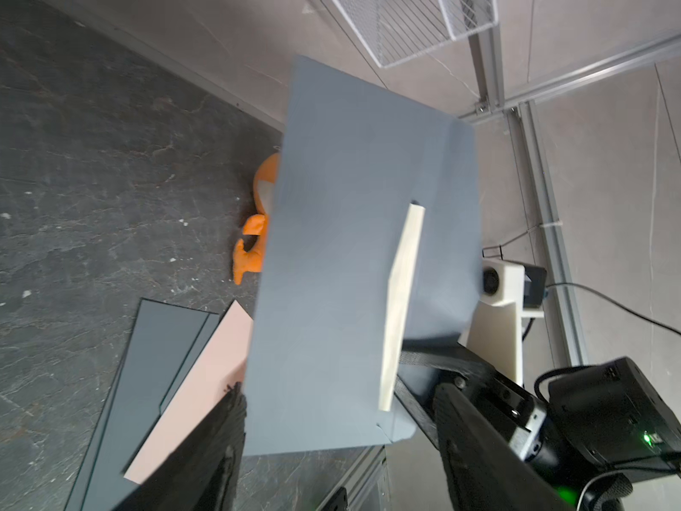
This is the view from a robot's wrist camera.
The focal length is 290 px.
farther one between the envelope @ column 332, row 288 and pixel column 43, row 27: pixel column 43, row 27
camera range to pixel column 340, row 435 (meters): 0.184
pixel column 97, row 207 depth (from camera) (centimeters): 31.9
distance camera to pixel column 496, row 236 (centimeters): 68.8
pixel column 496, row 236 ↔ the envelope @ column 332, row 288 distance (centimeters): 64.4
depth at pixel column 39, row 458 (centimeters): 26.4
